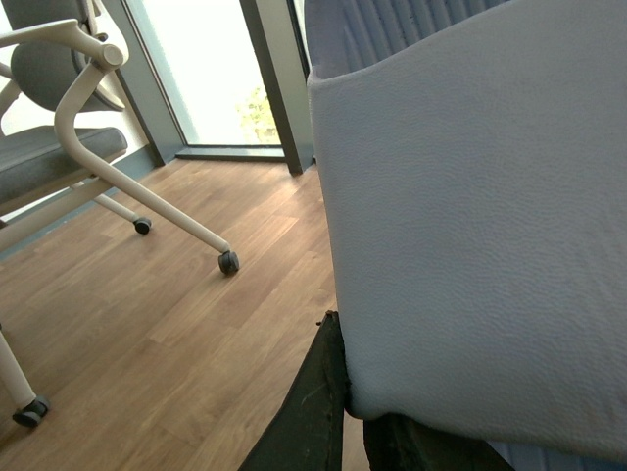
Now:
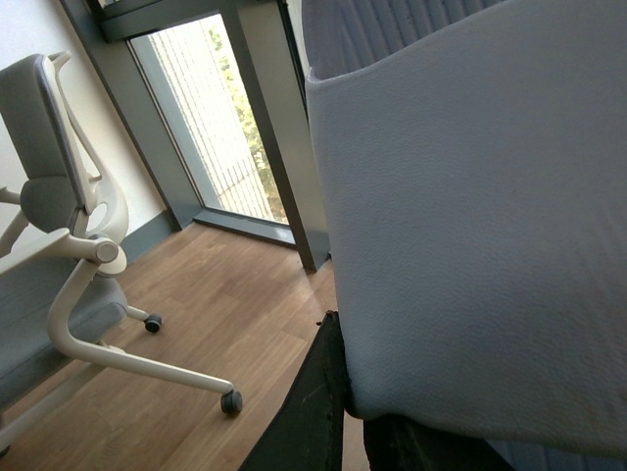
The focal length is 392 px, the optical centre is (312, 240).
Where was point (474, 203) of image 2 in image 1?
moved
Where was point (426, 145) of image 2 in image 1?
moved
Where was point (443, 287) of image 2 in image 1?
moved
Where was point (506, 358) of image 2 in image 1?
moved
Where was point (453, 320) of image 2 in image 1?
moved
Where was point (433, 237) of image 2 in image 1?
moved
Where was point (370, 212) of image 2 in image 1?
moved
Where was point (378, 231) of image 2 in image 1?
moved
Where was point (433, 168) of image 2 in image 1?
moved
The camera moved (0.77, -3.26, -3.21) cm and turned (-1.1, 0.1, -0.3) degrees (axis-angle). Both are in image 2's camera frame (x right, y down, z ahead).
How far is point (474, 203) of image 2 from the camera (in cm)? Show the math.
Same point in image 1: it moved, so can't triangulate
Depth by eye ≈ 7.0 cm
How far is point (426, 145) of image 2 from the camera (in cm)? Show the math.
Same point in image 1: it moved, so can't triangulate
Depth by eye ≈ 7.5 cm
